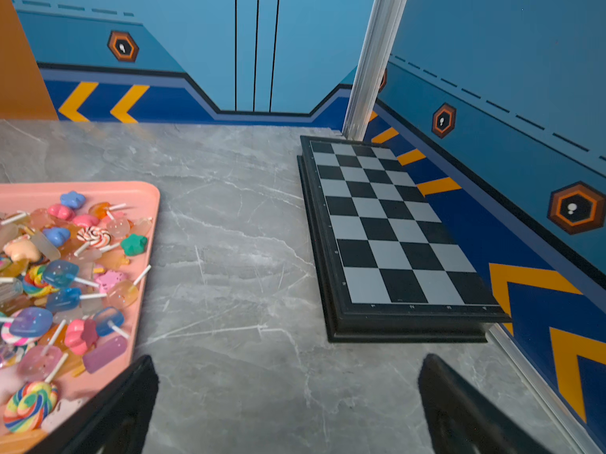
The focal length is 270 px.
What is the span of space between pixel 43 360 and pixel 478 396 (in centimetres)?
25.5

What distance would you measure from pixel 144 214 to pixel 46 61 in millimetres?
348

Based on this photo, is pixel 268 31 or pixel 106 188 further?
pixel 268 31

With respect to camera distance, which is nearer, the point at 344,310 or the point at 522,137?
the point at 344,310

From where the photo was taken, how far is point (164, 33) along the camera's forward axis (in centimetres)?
42.7

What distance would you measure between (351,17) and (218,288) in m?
0.510

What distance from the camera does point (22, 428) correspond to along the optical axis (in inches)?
6.26

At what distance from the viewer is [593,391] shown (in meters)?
0.269

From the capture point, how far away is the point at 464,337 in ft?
0.868

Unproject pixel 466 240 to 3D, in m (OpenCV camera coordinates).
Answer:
(0.226, 0.016, 0.386)

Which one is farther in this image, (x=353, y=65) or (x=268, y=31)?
(x=353, y=65)

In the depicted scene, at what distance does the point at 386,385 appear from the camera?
0.226 metres

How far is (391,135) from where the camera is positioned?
0.520 meters

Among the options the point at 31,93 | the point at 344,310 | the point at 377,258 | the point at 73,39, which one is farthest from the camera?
the point at 31,93

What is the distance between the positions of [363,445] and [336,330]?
0.244 ft

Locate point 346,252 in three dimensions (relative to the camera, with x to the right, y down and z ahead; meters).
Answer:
(0.042, 0.023, 0.272)

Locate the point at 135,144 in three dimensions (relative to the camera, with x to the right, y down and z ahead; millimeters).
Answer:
(-275, -126, 417)

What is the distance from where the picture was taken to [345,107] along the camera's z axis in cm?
60.3

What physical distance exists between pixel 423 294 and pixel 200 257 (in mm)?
224

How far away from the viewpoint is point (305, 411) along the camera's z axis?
202mm

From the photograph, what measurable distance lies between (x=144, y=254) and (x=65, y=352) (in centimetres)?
9.9

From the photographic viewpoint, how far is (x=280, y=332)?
0.241 meters

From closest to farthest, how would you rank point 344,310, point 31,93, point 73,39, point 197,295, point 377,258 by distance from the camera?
point 344,310 < point 197,295 < point 377,258 < point 73,39 < point 31,93
